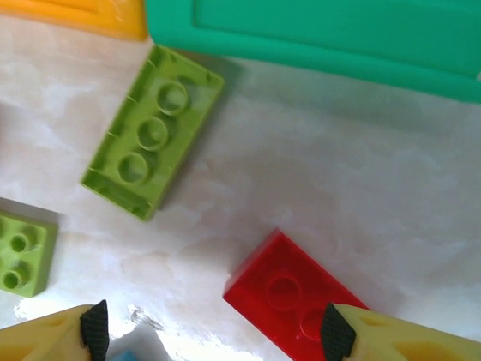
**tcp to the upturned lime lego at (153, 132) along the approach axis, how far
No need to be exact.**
6 cm

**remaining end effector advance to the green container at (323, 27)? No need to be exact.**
5 cm

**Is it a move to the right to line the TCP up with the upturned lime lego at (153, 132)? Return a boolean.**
False

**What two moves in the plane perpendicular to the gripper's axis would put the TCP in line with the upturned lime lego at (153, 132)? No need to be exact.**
Left: 2 cm, up: 4 cm

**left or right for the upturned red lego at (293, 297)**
Right

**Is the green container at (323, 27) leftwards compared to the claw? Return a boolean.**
False

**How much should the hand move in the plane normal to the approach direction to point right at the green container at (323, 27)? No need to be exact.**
Right: 3 cm, up: 7 cm

